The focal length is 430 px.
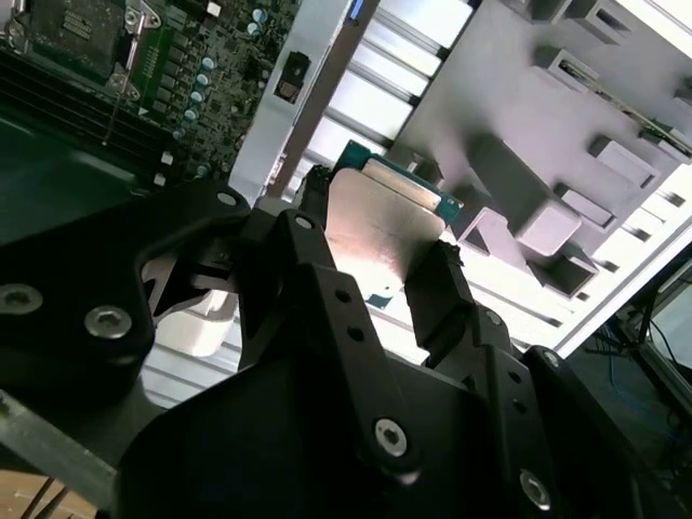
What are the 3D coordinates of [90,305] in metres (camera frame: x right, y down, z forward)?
(-0.038, 0.007, 0.065)

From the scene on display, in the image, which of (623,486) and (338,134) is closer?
(623,486)

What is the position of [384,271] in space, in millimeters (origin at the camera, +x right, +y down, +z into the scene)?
(15, 5, 155)

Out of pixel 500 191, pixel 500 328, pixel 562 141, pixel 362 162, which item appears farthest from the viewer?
pixel 562 141

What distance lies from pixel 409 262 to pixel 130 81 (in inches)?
10.96

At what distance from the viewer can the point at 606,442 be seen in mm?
86

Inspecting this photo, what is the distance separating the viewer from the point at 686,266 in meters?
1.11

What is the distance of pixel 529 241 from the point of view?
0.784ft

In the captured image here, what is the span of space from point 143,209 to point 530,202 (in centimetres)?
21.3

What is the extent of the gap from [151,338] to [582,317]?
47.6 centimetres

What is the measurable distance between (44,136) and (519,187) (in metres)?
0.36

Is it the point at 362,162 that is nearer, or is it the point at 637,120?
the point at 362,162

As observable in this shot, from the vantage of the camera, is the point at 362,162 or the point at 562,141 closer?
the point at 362,162

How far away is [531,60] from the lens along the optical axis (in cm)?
31.8

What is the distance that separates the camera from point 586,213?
369mm

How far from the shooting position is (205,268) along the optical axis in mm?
104

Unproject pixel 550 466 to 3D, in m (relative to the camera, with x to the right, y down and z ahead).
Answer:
(0.035, 0.036, 0.073)

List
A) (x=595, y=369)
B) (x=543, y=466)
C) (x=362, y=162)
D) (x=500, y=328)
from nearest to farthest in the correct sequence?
(x=543, y=466), (x=500, y=328), (x=362, y=162), (x=595, y=369)

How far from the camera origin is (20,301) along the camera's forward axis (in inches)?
2.39

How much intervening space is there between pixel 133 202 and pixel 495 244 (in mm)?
362

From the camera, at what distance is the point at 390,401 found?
68mm

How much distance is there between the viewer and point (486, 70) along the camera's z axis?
1.060 ft

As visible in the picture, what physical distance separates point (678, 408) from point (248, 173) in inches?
46.31
